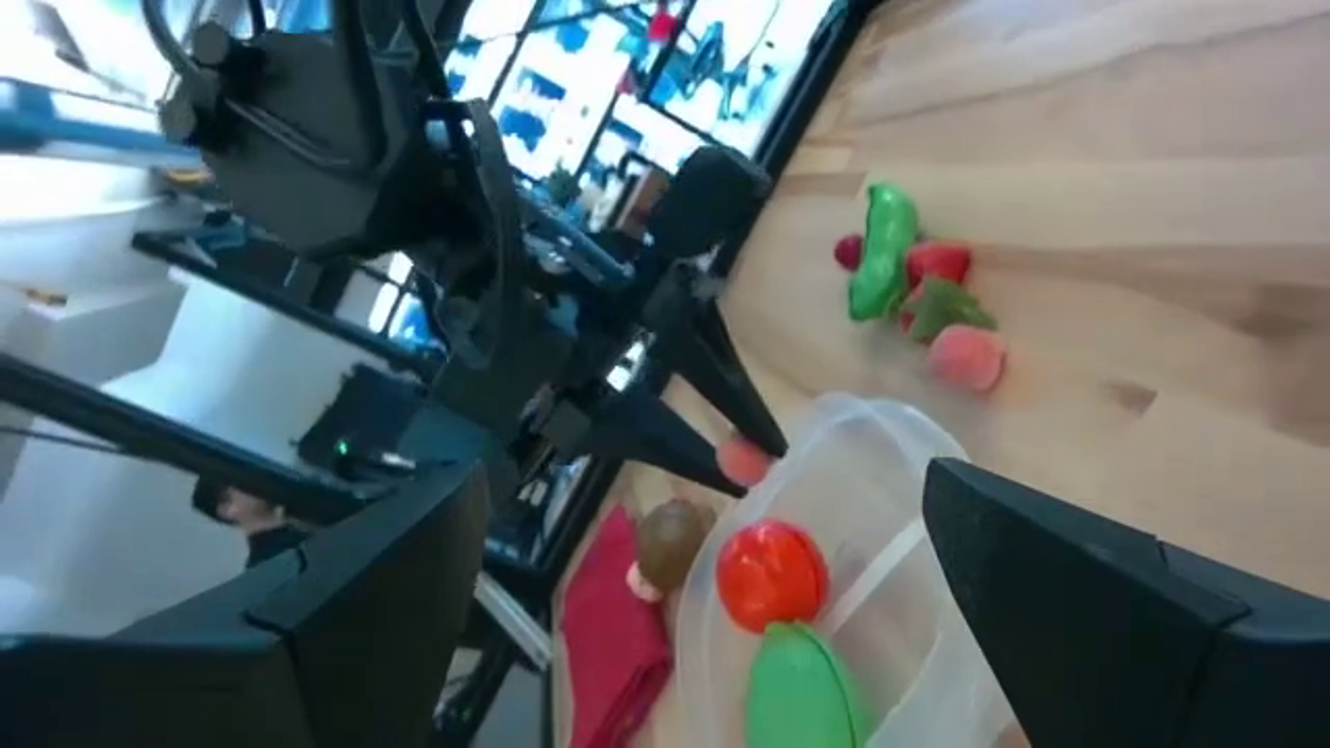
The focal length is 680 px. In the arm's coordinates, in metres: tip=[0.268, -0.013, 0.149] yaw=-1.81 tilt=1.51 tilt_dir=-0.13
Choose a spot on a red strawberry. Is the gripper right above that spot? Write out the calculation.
Red strawberry: pixel (940, 258)
Spot straight below the gripper: below the image
Offset right in the image ≈ 0.026 m
Offset up in the image ≈ 0.249 m
Image right, in the arm's axes = (cos(yaw), sin(yaw)) = (cos(-1.81), sin(-1.81)) = (-0.237, -0.972)
Image up, in the arm's axes = (-sin(yaw), cos(yaw)) = (0.972, -0.237)
Move = offset right × image right + offset up × image up = 0.026 × (-0.237, -0.972) + 0.249 × (0.972, -0.237) = (0.236, -0.084) m
New position = tip + move = (0.268, -0.013) + (0.236, -0.084) = (0.504, -0.097) m
Distance to move = √(0.236² + (-0.084)²) = 0.251 m
Lined up (within 0.02 m)? 0.251 ≥ 0.02, so no
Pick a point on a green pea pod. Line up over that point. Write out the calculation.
Green pea pod: pixel (894, 215)
Spot straight below the gripper: below the image
Offset right in the image ≈ 0.028 m
Offset up in the image ≈ 0.312 m
Image right, in the arm's axes = (cos(yaw), sin(yaw)) = (cos(-1.81), sin(-1.81)) = (-0.237, -0.972)
Image up, in the arm's axes = (-sin(yaw), cos(yaw)) = (0.972, -0.237)
Move = offset right × image right + offset up × image up = 0.028 × (-0.237, -0.972) + 0.312 × (0.972, -0.237) = (0.297, -0.101) m
New position = tip + move = (0.268, -0.013) + (0.297, -0.101) = (0.565, -0.114) m
Distance to move = √(0.297² + (-0.101)²) = 0.314 m
Lined up before the move (within 0.02 m)? 0.314 ≥ 0.02, so no
